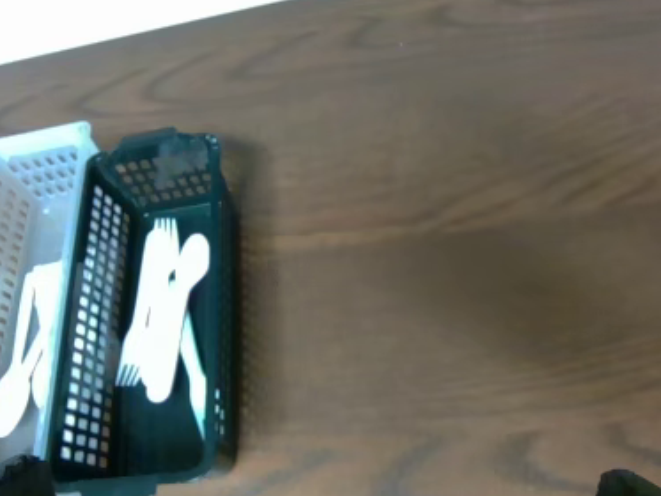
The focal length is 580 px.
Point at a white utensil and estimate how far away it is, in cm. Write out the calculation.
Location: (169, 317)
Opposite edges: (147, 398), (198, 234)
Size in the image = sqrt((198 - 147)^2 + (398 - 234)^2) = 172 px
Physical size: about 15.7 cm
Depth = focal length * physical size / size in the image = 580 * 15.7 / 172 = 52.9 cm
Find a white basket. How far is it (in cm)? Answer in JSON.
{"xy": [18, 208], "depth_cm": 58.0}
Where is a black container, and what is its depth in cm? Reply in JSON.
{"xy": [130, 447], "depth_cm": 48.1}
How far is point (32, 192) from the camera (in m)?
0.59
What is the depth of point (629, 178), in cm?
49.4
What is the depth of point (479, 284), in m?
0.48
